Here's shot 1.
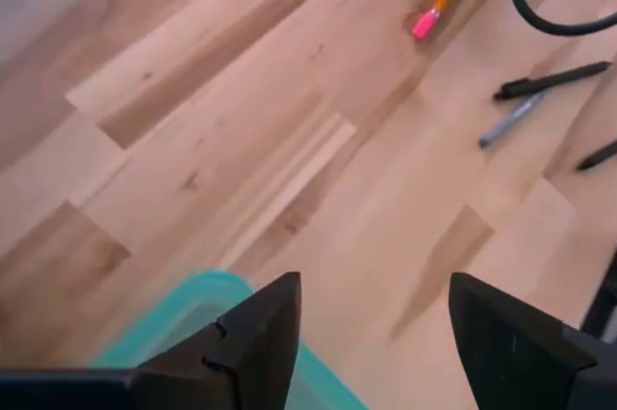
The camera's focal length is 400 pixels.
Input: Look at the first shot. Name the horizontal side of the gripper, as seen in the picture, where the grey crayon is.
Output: Right.
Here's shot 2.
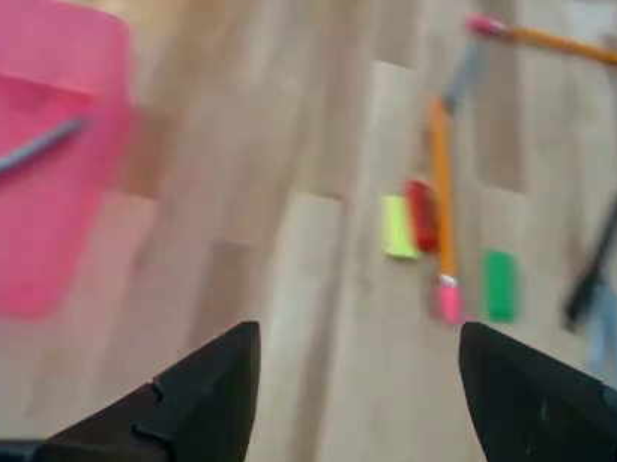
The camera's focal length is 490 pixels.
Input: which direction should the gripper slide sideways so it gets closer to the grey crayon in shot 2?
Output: Left.
